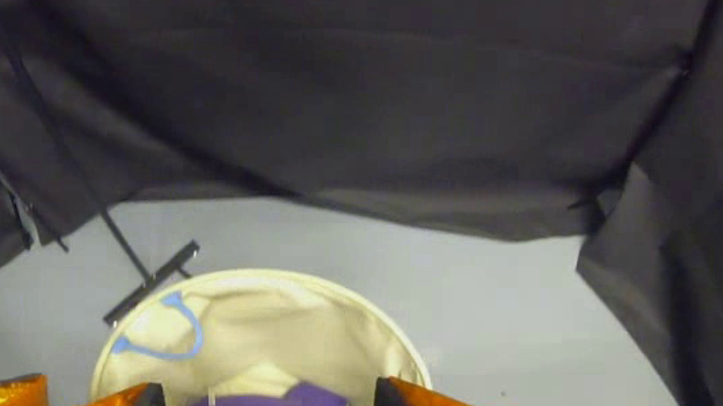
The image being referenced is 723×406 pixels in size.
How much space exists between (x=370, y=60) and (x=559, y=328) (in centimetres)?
88.9

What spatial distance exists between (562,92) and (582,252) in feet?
1.971

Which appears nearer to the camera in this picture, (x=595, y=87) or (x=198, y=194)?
(x=595, y=87)

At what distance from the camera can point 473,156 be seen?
0.959 metres

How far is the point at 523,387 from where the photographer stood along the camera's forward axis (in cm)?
93.2

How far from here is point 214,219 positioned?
3.784 feet

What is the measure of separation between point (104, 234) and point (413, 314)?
90.2 cm

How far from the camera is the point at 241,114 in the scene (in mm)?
846

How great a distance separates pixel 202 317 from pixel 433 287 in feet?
2.379

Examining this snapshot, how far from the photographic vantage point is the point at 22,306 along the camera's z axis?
3.077 ft

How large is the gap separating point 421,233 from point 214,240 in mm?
562

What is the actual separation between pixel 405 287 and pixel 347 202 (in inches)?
11.21

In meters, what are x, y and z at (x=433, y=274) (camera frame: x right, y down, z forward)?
(0.193, 0.206, 1.111)

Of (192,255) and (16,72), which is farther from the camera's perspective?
(192,255)

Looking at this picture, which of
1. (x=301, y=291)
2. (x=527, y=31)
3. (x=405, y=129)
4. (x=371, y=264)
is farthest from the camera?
(x=371, y=264)

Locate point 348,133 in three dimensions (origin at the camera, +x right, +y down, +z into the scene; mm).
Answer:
(-24, -164, 899)

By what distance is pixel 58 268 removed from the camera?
103.0 cm

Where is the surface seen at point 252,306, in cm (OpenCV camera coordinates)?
(-12.2, 13.6, 47.7)

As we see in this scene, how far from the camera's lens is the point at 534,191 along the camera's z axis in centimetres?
108.1

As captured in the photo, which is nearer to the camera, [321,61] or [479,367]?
[321,61]

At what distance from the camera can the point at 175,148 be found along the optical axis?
966mm

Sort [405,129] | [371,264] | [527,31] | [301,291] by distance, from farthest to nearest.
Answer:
[371,264] > [405,129] > [527,31] > [301,291]

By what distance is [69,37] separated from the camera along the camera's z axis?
66.6 cm
